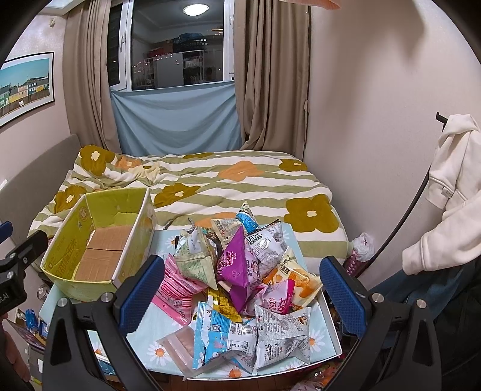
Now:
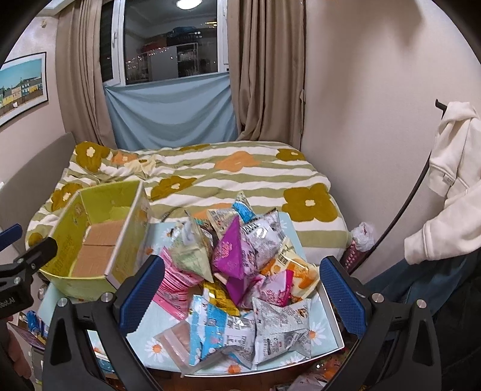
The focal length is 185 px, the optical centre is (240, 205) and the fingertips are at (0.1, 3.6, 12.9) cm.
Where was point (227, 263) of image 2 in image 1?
[231, 272]
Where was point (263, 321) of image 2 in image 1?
[264, 328]
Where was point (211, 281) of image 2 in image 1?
[215, 289]
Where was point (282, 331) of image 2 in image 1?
[282, 338]
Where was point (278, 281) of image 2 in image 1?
[280, 290]
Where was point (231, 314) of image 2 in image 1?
[233, 320]
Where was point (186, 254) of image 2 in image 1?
[192, 262]
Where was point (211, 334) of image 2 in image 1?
[215, 339]
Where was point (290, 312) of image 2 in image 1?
[291, 319]
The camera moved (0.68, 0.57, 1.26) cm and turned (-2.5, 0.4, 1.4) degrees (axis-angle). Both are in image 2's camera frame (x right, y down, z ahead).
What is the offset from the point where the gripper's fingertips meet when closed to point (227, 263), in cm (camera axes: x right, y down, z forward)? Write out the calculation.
Match in image 1: (231, 272)
Lens distortion: small
Corrected for the turn = (231, 272) rotated by (2.5, -0.4, -1.4) degrees = (231, 263)
Shift in x = 231 − 227 = 4 px, too small to triangulate
Depth by eye ≈ 28.2 cm
Right of the camera ≈ -2.2 cm
Down from the camera ≈ 9.2 cm
Offset = (right, down, depth) − fingertips = (-2.2, 9.2, 28.2) − (0.1, 3.6, 12.9) = (-2.3, 5.6, 15.3) cm
Between the fingers? no
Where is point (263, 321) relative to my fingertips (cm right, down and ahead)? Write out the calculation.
Match in image 1: (264, 328)
Lens distortion: too large to triangulate
Depth by eye ≈ 23.8 cm
Right of the camera ≈ 3.4 cm
Down from the camera ≈ 17.7 cm
Offset = (right, down, depth) − fingertips = (3.4, 17.7, 23.8) − (0.1, 3.6, 12.9) = (3.3, 14.1, 10.9) cm
Between the fingers? no
